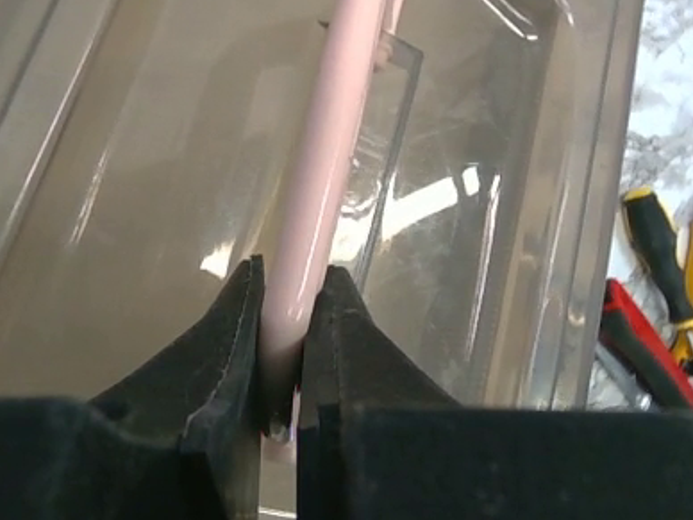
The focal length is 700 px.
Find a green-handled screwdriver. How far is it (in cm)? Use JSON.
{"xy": [645, 218], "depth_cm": 49.2}
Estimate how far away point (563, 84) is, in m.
0.231
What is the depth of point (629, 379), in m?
0.486
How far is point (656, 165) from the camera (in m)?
0.541
